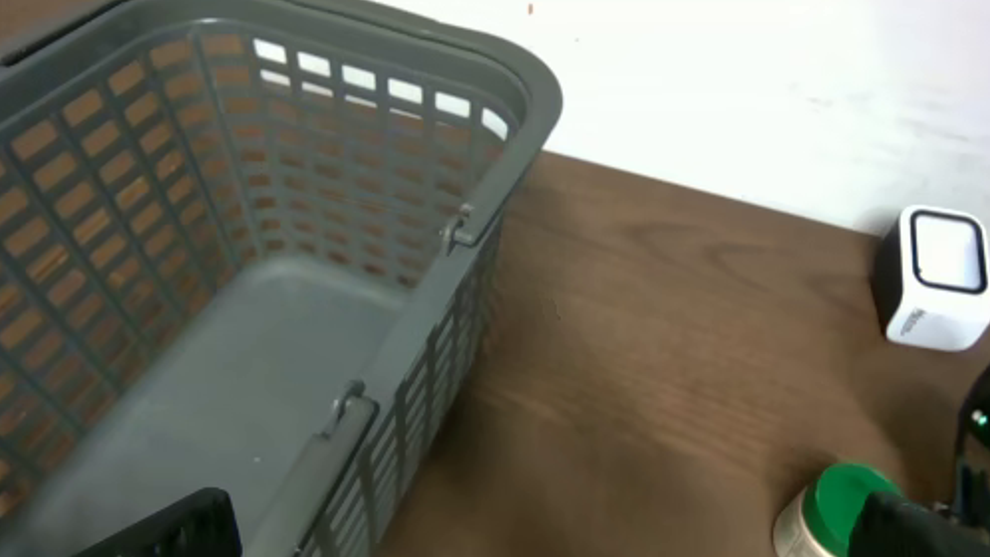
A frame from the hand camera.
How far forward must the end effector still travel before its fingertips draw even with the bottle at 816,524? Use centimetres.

25.7

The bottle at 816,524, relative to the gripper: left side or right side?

right

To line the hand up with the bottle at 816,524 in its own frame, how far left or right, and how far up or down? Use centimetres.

right by 19.0, down by 26.2

